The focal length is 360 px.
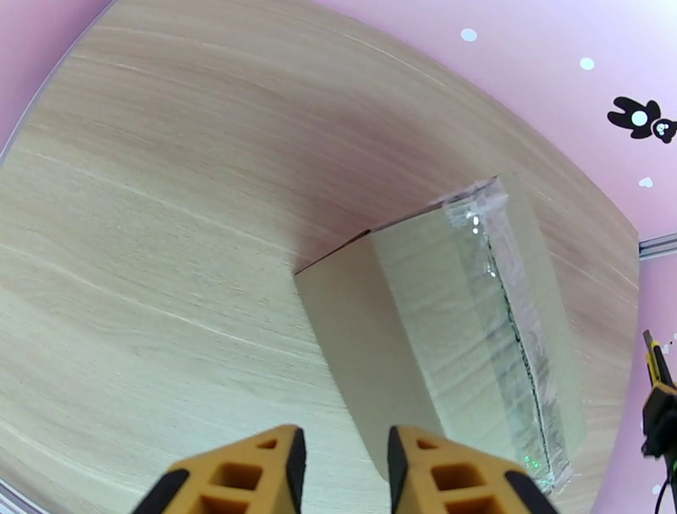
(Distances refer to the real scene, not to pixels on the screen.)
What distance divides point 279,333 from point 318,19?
387 mm

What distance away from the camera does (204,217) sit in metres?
0.301

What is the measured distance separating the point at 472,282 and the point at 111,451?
1.087 ft

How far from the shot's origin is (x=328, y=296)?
25.9 centimetres

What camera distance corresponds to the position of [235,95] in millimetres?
328

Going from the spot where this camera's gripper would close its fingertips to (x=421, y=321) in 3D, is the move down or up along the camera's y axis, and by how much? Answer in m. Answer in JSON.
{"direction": "up", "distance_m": 0.019}

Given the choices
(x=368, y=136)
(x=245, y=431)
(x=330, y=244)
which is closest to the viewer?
(x=245, y=431)

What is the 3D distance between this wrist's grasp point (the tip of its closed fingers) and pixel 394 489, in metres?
0.020

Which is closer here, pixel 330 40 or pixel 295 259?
pixel 295 259

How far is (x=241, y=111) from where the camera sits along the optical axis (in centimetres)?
32.8

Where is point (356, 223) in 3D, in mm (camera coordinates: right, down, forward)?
(14, -38, 353)

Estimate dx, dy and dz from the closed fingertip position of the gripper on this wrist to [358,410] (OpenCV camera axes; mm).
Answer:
(11, 81, 202)

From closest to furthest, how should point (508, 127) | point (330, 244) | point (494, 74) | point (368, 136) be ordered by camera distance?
1. point (330, 244)
2. point (368, 136)
3. point (494, 74)
4. point (508, 127)

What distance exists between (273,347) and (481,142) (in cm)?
36.9

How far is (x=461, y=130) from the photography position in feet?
1.403

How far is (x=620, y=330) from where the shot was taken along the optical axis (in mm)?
527

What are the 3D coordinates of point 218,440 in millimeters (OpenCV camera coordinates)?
(-111, 160, 274)

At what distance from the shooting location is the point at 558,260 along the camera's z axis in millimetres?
463

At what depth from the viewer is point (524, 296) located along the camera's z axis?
19.5 cm

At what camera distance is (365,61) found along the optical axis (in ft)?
1.285

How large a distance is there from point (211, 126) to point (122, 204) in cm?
11.6

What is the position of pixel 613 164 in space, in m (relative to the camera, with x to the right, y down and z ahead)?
(0.498, -0.180, 0.480)

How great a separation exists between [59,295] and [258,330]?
0.648ft

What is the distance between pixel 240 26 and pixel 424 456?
17.68 inches

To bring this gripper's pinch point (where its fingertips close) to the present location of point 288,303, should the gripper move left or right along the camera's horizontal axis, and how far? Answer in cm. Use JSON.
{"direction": "left", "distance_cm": 5.1}

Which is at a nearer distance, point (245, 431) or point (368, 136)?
point (245, 431)
